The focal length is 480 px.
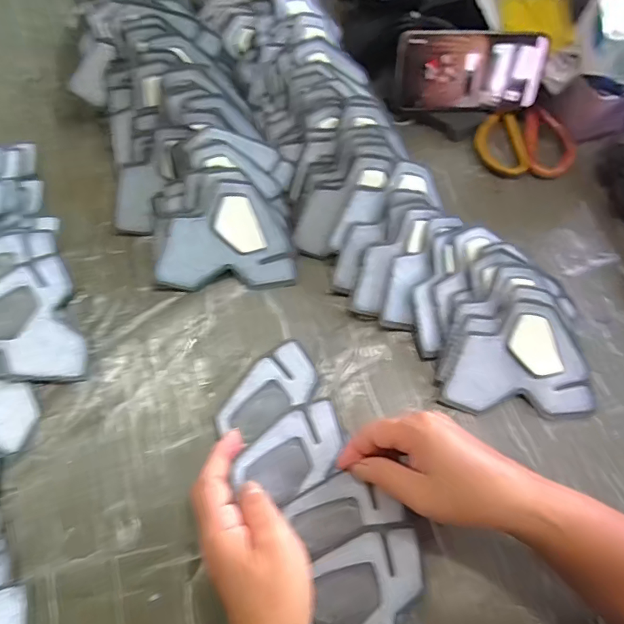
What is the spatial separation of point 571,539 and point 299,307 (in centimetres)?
27.1

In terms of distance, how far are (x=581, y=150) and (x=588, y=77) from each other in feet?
0.246

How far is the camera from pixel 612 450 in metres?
0.403

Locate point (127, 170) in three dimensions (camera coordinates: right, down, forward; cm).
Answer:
(-17.7, -13.6, 46.2)

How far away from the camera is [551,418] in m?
0.412

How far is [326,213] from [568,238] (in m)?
0.248

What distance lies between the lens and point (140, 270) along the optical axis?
1.527 ft

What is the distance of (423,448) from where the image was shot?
1.069 feet

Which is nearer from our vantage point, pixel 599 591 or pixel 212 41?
pixel 599 591

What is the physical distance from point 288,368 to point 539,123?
38.8 cm

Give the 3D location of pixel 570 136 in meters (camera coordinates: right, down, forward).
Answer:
(0.280, -0.191, 0.522)

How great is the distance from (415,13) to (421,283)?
1.010ft

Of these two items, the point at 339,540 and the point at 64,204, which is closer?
the point at 339,540

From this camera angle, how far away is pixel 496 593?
1.153 ft

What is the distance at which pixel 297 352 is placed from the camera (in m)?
0.430

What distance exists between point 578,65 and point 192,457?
0.517m

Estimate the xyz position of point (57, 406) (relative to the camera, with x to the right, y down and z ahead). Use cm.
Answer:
(-21.4, 8.0, 40.5)

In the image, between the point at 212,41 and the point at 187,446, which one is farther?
the point at 212,41

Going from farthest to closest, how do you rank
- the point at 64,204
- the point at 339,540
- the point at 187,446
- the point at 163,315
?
the point at 64,204
the point at 163,315
the point at 187,446
the point at 339,540

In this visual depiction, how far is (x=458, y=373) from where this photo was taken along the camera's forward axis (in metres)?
0.416

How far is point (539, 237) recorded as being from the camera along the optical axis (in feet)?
1.642

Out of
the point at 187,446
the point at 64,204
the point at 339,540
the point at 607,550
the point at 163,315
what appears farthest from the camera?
the point at 64,204

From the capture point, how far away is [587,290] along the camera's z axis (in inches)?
18.21
